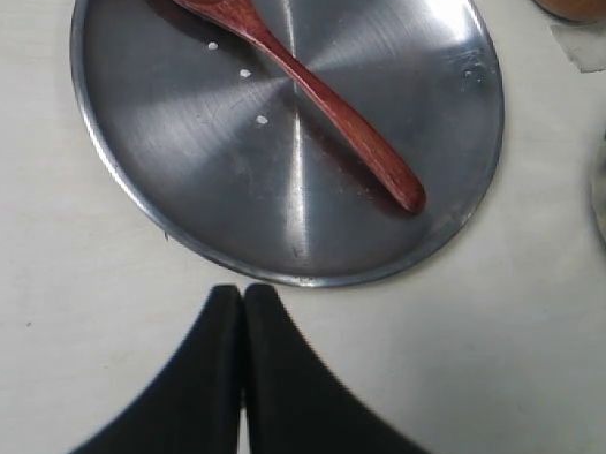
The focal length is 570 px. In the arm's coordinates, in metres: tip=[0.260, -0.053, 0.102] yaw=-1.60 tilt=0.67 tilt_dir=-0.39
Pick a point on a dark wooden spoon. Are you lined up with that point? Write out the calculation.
Dark wooden spoon: pixel (272, 47)
Spot straight below the gripper: (166, 329)
Offset right in the picture ~ 0.042 m
Offset up in the picture ~ 0.120 m
Picture right, in the arm's axes = (cos(yaw), sin(yaw)) = (cos(-1.60), sin(-1.60)) = (-0.029, -1.000)
Picture up, in the arm's axes = (-sin(yaw), cos(yaw)) = (1.000, -0.029)
Move = offset right * picture right + offset up * picture up = 0.042 * (-0.029, -1.000) + 0.120 * (1.000, -0.029) = (0.119, -0.045) m
Target = tip + move = (0.260, -0.053) + (0.119, -0.045) = (0.379, -0.098) m
Length of the move = sqrt(0.119**2 + (-0.045)**2) = 0.127 m
Lined up (within 0.02 m)? 0.127 >= 0.02, so no
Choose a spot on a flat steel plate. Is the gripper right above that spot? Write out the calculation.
Flat steel plate: pixel (399, 65)
Spot straight below the gripper: (166, 329)
Offset right in the picture ~ 0.109 m
Offset up in the picture ~ 0.124 m
Picture right, in the arm's axes = (cos(yaw), sin(yaw)) = (cos(-1.60), sin(-1.60)) = (-0.029, -1.000)
Picture up, in the arm's axes = (-sin(yaw), cos(yaw)) = (1.000, -0.029)
Move = offset right * picture right + offset up * picture up = 0.109 * (-0.029, -1.000) + 0.124 * (1.000, -0.029) = (0.121, -0.113) m
Target = tip + move = (0.260, -0.053) + (0.121, -0.113) = (0.381, -0.166) m
Length of the move = sqrt(0.121**2 + (-0.113)**2) = 0.166 m
Lined up (within 0.02 m)? 0.166 >= 0.02, so no
